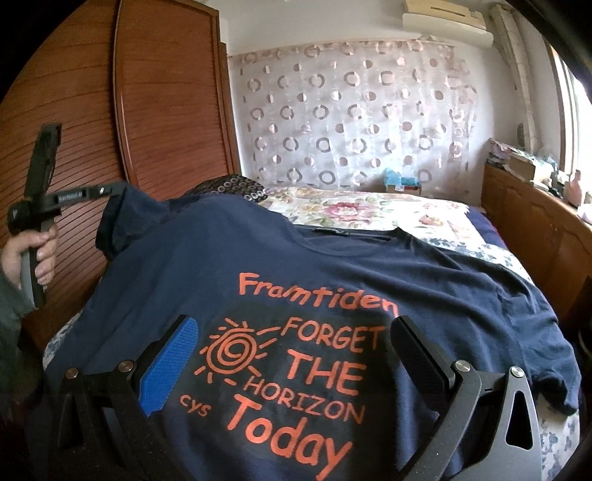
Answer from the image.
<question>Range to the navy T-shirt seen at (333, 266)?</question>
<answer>33.2 cm</answer>
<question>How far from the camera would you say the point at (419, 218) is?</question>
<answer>103.6 cm</answer>
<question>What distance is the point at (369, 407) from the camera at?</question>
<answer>16.0 cm</answer>
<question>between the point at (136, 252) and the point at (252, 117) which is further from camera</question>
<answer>the point at (252, 117)</answer>
